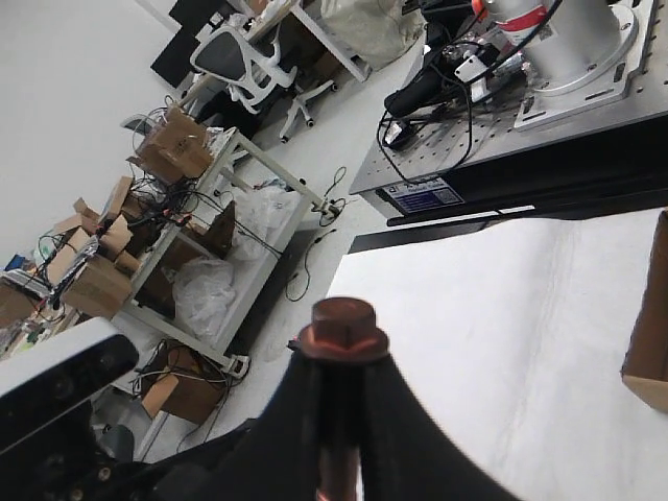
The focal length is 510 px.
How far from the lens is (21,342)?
2.581 m

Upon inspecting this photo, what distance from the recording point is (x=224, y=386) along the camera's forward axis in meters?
2.235

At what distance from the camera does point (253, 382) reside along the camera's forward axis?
2.147 meters

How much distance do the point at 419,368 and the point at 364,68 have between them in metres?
2.869

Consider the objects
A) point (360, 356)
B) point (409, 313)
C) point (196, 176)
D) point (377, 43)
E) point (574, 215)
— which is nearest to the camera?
point (360, 356)

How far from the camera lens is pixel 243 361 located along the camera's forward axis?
2251 mm

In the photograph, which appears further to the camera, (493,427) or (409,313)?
(409,313)

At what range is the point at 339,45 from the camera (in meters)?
3.083

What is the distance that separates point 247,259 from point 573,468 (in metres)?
2.136

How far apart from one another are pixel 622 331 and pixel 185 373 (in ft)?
6.634

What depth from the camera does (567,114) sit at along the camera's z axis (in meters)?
0.534

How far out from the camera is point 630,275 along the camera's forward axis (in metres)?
0.438

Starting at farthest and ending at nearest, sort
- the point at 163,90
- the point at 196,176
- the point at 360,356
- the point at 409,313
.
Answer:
the point at 163,90, the point at 196,176, the point at 409,313, the point at 360,356

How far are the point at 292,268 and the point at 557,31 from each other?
2054mm

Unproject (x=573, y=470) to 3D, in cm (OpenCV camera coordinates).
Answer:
(17.1, 17.8, 38.5)

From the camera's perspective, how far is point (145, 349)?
2.354m

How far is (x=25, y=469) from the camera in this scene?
179 millimetres

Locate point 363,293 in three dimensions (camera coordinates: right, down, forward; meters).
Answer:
(0.030, 0.090, 0.719)

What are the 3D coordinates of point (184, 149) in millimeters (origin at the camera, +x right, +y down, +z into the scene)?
(-651, -329, 2133)

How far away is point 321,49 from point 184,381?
2.260 m

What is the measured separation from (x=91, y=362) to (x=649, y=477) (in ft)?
1.166

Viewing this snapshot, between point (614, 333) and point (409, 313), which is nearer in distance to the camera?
point (614, 333)

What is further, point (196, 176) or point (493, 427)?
point (196, 176)
